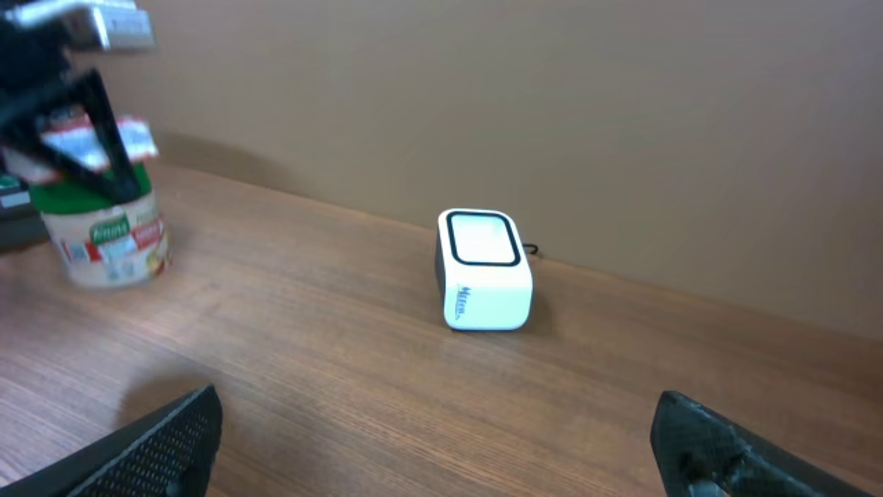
[request] If a strip of tape covers one side edge of the picture far enough to hide the white box-shaped barcode scanner but not the green lid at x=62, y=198, which edge is it on: left or right?
[1] right
[2] left
[reply] 1
[request] Which side edge of the frame is the green lid closest to: left or right?
[1] left
[2] right
[reply] 1
[request] When painting this scene from back to front, would the green lid be painted before the white box-shaped barcode scanner?
[1] yes
[2] no
[reply] 2
